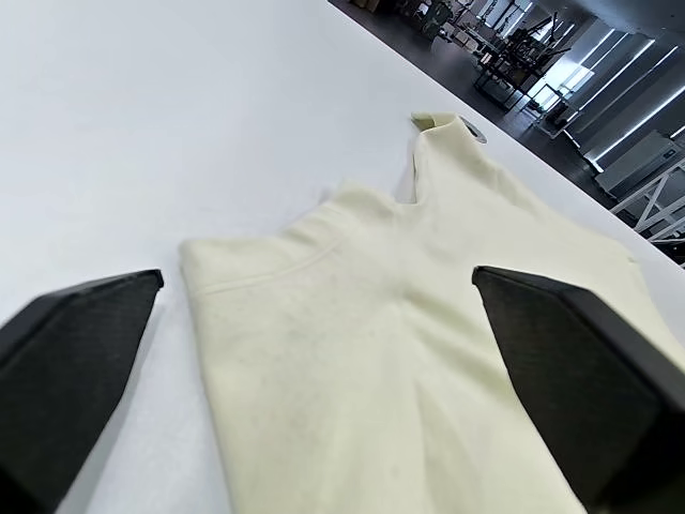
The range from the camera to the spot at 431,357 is 13.8 centimetres.
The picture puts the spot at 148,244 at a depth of 11.1 centimetres.
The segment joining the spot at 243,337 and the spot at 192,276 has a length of 2.8 centimetres.
